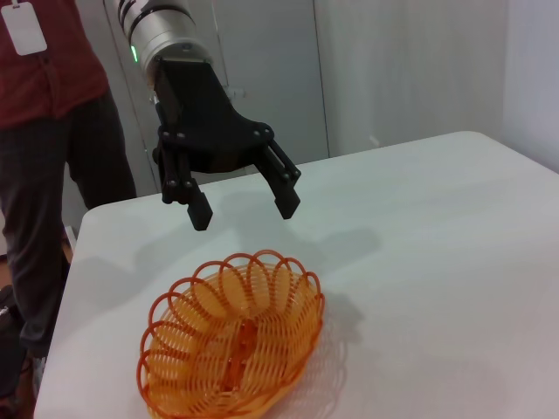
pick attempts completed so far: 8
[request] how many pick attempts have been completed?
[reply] 8 pick attempts
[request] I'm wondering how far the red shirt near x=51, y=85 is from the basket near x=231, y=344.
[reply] 86.1 centimeters
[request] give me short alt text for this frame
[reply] Black robot gripper above an orange basket on a white table, with a person standing nearby.
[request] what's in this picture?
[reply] A black robot gripper hangs over a white table with an orange woven basket on it, and a person in a dark red top stands at the left.
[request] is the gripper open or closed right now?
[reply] The gripper is open, with its two fingers spread apart.
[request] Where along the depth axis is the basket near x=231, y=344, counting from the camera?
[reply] 45.7 centimeters
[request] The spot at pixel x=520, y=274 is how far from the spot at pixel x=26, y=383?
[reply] 148.5 centimeters
